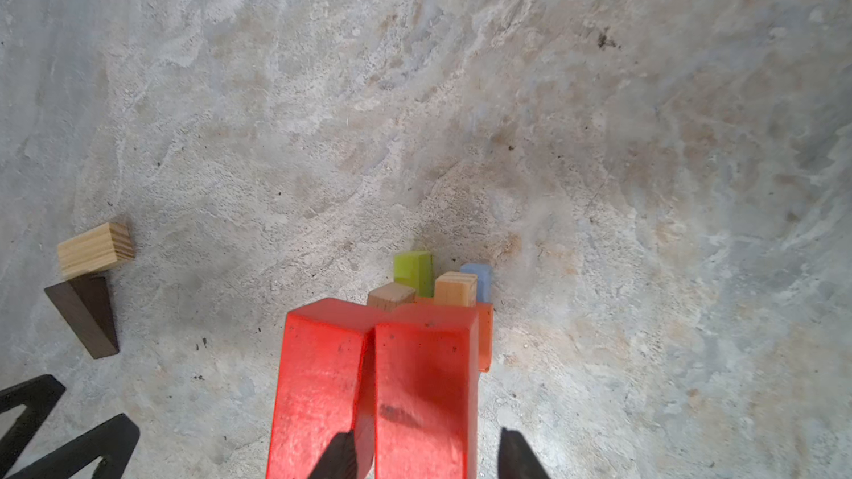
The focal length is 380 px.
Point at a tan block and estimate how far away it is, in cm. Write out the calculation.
Location: (102, 248)
Edges: (87, 232), (102, 270)
Span in pixels = √((102 - 87)² + (270 - 232)²) = 41 px
Actual span ≈ 3.1 cm
Distance from the camera = focal length · actual span / span in pixels = 380 · 3.1 / 41 = 28.7 cm
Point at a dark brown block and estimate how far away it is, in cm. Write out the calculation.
Location: (79, 298)
Edges: (73, 278), (91, 356)
Span in pixels = √((91 - 73)² + (356 - 278)²) = 80 px
Actual span ≈ 6.4 cm
Distance from the camera = focal length · actual span / span in pixels = 380 · 6.4 / 80 = 30.4 cm
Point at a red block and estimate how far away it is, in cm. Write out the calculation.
Location: (429, 371)
Edges: (375, 419), (476, 420)
Span in pixels = √((476 - 375)² + (420 - 419)²) = 101 px
Actual span ≈ 3.1 cm
Distance from the camera = focal length · actual span / span in pixels = 380 · 3.1 / 101 = 11.7 cm
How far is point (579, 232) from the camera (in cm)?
21.3
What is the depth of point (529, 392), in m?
0.222
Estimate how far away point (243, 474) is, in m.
0.280
